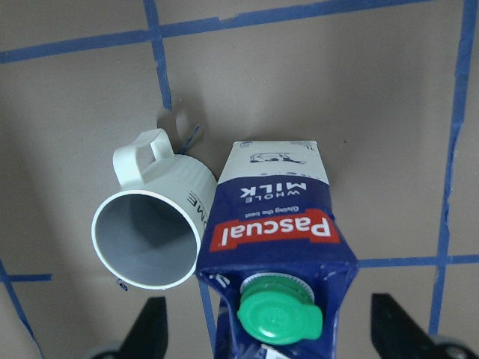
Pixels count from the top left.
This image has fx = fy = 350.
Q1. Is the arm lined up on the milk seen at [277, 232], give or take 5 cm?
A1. Yes.

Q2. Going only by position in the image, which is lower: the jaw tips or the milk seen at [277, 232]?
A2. The jaw tips.

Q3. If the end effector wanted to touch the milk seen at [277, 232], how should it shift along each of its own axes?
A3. 0.5 cm right, then 3.2 cm up, then 0.5 cm forward.

